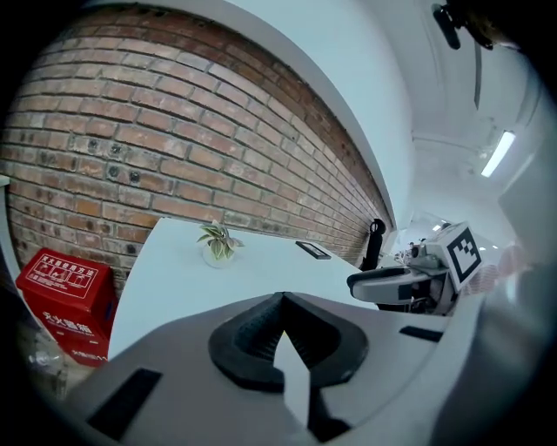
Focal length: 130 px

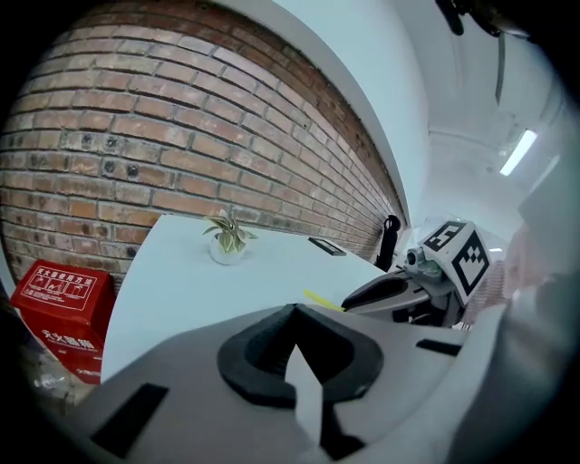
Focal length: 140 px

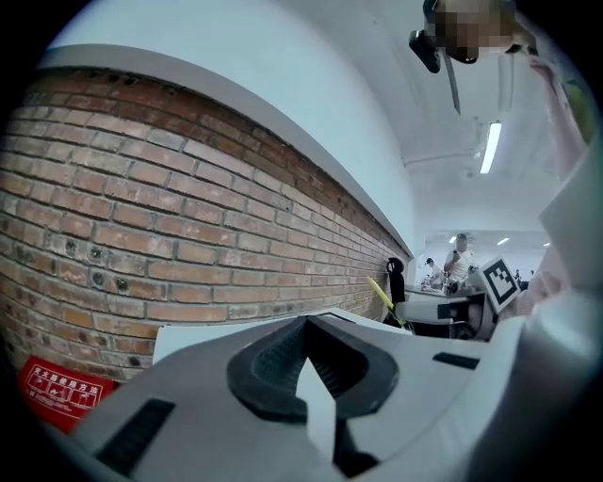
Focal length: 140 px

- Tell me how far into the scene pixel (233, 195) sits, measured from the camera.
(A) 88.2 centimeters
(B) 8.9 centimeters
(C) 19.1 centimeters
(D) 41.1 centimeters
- (D)
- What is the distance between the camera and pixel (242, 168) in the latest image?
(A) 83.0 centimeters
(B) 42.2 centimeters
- (B)
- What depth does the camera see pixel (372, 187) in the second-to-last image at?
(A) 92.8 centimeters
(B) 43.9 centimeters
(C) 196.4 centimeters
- (A)
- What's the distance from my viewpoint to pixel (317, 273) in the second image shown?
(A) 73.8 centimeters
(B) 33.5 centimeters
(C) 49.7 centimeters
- (B)
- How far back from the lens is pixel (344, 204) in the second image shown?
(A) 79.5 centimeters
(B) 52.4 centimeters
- (A)
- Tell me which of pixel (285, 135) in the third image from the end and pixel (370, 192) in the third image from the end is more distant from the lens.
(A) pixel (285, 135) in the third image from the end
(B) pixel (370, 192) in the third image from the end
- (B)
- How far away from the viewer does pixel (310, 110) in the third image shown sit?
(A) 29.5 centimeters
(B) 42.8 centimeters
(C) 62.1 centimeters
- (B)
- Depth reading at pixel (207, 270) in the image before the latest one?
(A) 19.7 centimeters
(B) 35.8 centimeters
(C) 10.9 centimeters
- (A)
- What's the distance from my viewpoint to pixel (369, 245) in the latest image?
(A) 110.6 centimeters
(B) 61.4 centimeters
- (A)
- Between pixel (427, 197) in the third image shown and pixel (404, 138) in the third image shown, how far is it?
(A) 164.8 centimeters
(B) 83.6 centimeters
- (A)
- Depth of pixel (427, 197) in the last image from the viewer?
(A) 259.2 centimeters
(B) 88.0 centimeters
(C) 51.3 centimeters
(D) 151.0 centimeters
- (A)
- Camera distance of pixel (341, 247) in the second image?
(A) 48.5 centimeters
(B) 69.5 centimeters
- (B)
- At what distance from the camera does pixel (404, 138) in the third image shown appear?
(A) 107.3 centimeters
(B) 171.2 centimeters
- (B)
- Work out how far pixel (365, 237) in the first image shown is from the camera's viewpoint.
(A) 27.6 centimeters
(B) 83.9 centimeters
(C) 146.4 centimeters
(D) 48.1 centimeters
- (C)
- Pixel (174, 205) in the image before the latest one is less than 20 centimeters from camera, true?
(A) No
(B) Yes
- (A)
